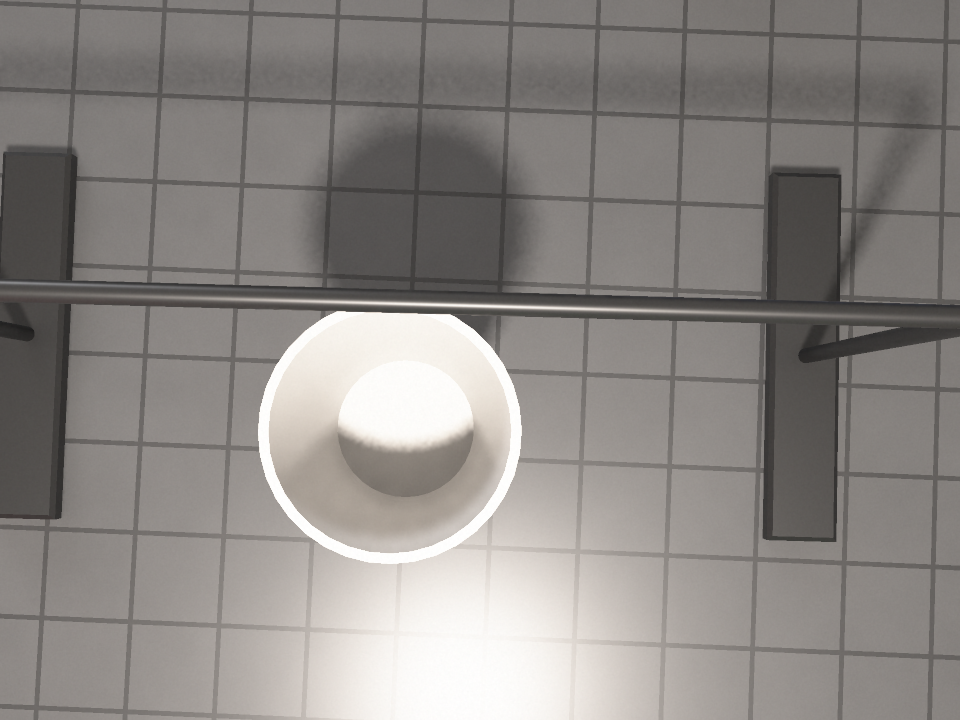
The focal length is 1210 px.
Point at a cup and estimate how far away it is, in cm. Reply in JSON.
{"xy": [389, 434], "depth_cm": 42.3}
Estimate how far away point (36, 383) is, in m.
0.52
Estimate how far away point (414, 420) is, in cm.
42.3
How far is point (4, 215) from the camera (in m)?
0.53
